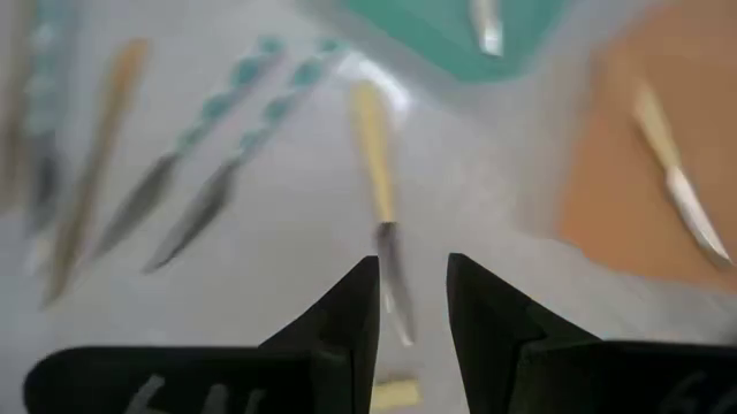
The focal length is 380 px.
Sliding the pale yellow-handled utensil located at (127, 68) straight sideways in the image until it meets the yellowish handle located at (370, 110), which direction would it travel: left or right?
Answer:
right
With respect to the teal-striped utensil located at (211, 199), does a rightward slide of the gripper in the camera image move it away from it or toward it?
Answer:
away from it
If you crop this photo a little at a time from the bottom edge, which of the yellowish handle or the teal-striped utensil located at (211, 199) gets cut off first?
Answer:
the teal-striped utensil
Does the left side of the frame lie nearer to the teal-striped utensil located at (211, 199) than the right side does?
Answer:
yes
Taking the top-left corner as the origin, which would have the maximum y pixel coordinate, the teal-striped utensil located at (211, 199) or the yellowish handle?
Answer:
the teal-striped utensil
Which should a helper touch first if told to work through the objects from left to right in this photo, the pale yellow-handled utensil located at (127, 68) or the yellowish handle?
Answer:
the pale yellow-handled utensil
